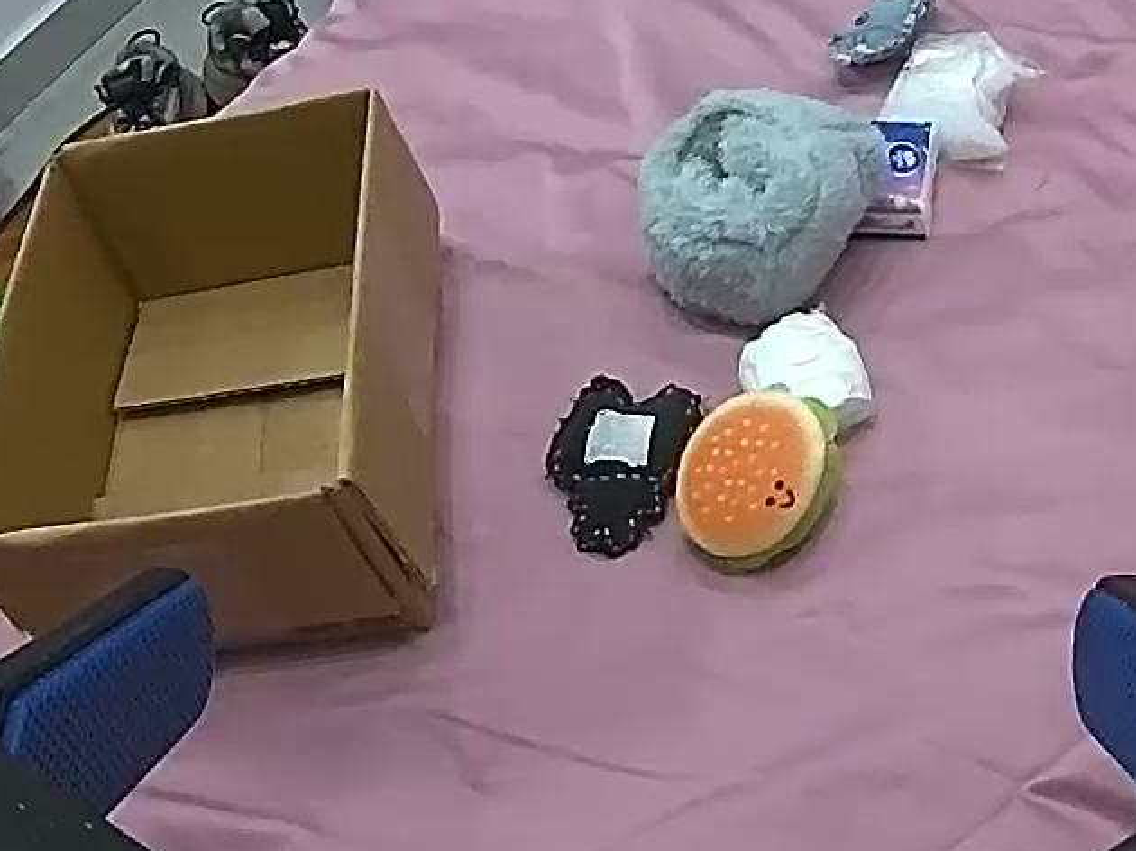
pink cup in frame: No.
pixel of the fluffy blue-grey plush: (x=754, y=204)
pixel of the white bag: (x=952, y=92)
